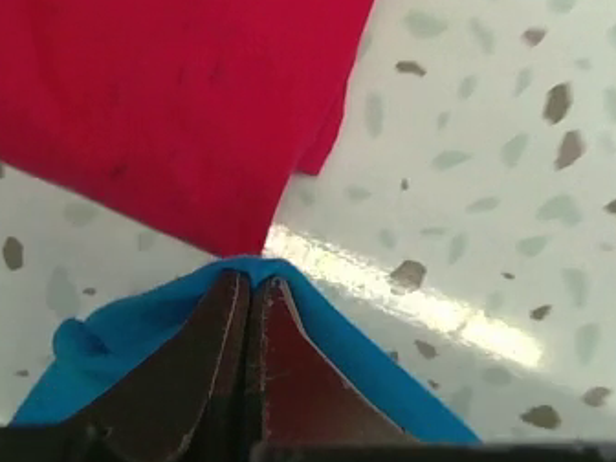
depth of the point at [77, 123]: 266 mm.
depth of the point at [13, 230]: 293 mm.
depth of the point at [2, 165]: 292 mm.
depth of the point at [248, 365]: 98 mm.
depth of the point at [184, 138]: 274 mm.
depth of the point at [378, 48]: 323 mm.
